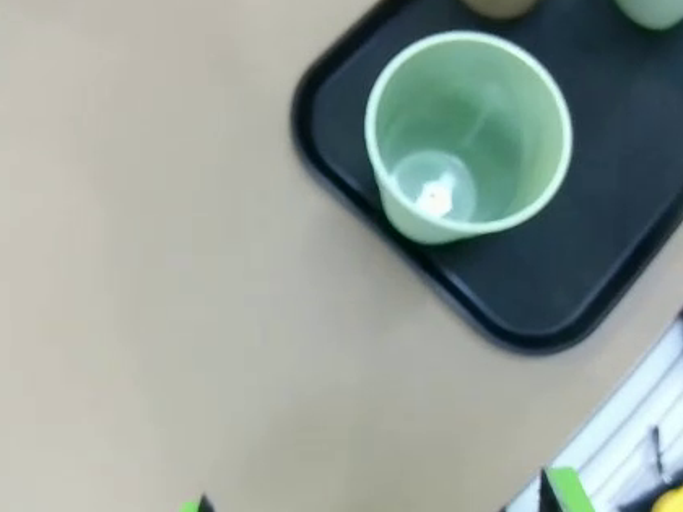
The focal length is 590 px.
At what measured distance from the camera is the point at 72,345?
0.401 m

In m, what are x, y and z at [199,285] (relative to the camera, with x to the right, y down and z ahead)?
(-0.098, 0.020, 0.400)

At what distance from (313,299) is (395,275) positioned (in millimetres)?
58

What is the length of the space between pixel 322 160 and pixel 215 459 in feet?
0.721

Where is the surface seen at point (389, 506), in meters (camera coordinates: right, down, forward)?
(0.033, 0.173, 0.385)

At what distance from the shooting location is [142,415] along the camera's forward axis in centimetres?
39.6

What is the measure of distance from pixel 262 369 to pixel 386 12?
264 mm

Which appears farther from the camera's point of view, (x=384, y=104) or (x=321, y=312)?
(x=321, y=312)

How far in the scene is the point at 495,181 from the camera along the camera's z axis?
36.4 cm

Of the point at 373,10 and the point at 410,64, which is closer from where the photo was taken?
the point at 410,64

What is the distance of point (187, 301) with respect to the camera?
399 millimetres

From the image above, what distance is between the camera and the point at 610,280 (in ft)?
1.259

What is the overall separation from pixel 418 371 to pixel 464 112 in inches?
6.77

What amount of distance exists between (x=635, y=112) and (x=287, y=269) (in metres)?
0.277

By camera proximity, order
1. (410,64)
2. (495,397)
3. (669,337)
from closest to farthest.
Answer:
1. (410,64)
2. (495,397)
3. (669,337)

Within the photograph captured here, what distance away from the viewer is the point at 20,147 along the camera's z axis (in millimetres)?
412

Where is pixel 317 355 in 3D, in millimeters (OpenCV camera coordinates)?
(-16, 66, 394)

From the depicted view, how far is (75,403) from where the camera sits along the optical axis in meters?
0.398

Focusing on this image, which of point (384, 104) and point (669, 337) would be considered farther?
point (669, 337)

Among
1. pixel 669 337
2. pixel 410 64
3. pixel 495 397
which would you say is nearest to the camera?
pixel 410 64

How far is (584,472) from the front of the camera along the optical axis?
51.6 centimetres

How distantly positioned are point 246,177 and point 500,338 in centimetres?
20.4

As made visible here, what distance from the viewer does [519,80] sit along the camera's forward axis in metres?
0.258
